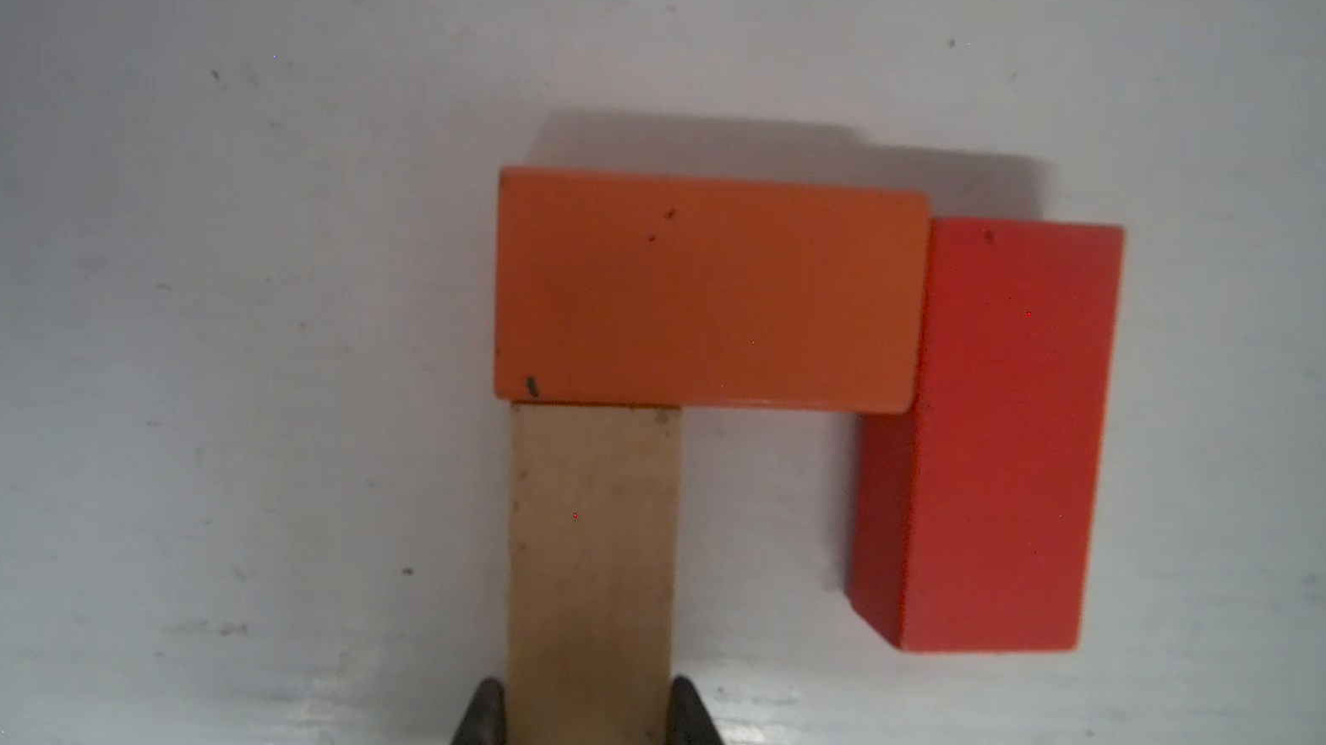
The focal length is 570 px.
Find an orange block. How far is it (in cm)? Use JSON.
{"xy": [709, 290], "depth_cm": 7.8}
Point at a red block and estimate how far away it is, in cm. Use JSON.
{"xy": [988, 442], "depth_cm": 8.2}
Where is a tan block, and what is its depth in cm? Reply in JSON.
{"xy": [595, 556], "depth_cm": 8.2}
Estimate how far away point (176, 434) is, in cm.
9.1
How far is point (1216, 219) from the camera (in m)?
0.093
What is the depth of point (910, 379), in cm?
8.1
